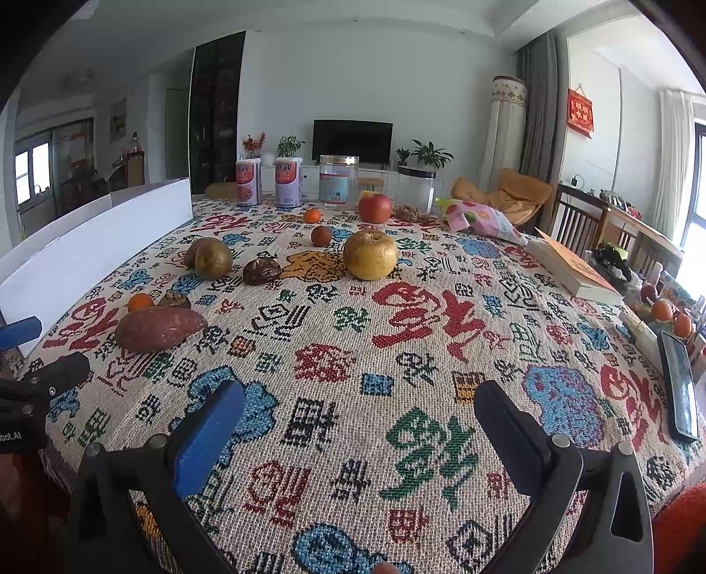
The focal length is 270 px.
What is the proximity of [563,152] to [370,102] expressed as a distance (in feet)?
6.716

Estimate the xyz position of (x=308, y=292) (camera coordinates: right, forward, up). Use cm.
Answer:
(-5.3, 29.6, 1.2)

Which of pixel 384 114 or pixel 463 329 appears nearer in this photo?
pixel 463 329

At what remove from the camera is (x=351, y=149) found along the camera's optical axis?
8.801 feet

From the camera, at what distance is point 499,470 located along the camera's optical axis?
0.132 metres

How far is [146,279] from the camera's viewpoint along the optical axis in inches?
11.63

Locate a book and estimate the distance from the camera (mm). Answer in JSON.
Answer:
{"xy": [569, 269], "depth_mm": 363}

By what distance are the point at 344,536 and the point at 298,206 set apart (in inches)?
25.05

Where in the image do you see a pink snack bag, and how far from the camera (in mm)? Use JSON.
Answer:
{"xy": [481, 219], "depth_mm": 515}

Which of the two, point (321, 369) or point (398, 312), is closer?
point (321, 369)

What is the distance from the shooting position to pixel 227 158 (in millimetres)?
2762

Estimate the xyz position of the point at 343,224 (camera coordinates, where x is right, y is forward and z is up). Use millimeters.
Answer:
(-27, 513, 155)

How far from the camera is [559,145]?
1615mm

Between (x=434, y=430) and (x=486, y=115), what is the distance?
10.821 feet

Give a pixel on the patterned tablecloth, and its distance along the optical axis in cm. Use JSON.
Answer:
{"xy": [422, 353], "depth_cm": 22.5}

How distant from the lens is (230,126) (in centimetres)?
252.9

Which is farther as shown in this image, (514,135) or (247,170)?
(514,135)

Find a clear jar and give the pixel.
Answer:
(339,180)

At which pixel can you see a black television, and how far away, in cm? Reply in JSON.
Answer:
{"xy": [351, 142], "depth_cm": 263.2}

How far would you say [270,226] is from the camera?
0.486 metres

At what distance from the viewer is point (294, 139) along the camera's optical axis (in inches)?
105.24

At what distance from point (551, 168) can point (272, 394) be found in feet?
9.183

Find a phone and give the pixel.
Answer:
[681,394]
